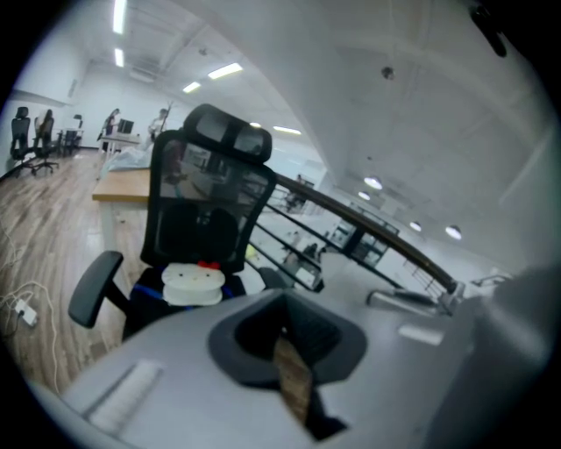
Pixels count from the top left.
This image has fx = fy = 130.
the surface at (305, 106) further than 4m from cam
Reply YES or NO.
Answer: NO
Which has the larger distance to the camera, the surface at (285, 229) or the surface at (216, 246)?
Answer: The surface at (285, 229)
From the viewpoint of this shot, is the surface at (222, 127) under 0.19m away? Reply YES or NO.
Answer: NO
